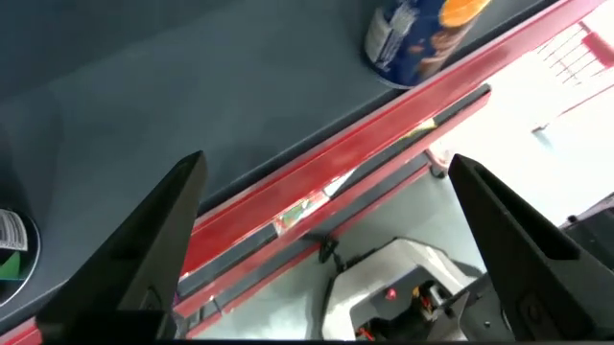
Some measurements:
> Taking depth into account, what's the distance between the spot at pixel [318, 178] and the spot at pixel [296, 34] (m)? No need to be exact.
Straight line: 0.12 meters.
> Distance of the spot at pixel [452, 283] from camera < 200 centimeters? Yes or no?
yes
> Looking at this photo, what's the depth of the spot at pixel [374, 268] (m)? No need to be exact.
The spot at pixel [374, 268] sits about 0.93 meters away.
